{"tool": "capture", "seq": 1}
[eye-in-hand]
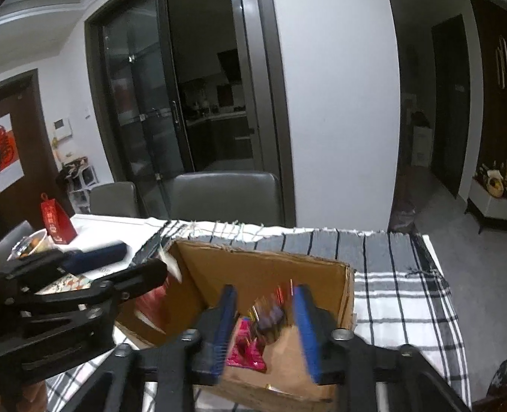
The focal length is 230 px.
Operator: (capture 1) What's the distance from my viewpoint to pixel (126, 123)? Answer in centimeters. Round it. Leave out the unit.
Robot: 163
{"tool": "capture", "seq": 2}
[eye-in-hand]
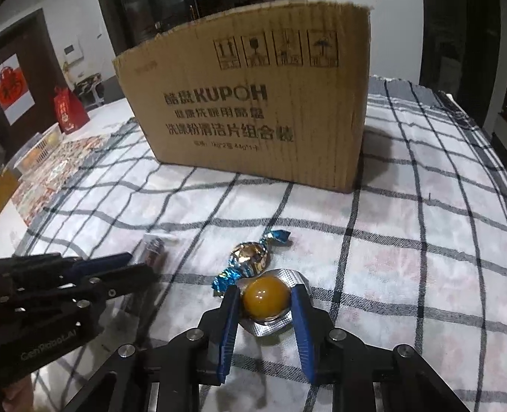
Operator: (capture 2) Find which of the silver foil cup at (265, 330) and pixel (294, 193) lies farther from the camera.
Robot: pixel (294, 193)
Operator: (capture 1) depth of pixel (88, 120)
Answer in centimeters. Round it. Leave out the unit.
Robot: 158
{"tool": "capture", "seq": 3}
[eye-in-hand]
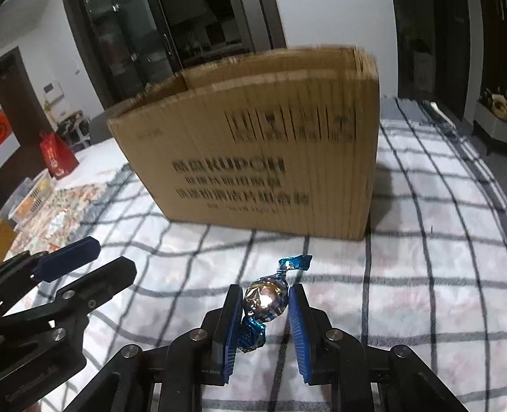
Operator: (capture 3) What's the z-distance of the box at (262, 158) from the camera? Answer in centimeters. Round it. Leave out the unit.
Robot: 16
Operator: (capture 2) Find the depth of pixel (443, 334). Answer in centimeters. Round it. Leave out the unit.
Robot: 9
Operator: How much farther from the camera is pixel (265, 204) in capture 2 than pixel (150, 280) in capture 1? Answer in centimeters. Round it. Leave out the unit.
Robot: 7
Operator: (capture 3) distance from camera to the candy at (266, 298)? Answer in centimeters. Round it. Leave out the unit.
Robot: 11
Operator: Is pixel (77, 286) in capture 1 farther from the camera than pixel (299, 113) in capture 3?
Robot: yes
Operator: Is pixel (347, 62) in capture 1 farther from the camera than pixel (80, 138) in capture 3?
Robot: no
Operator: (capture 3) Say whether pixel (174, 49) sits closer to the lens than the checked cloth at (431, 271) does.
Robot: no
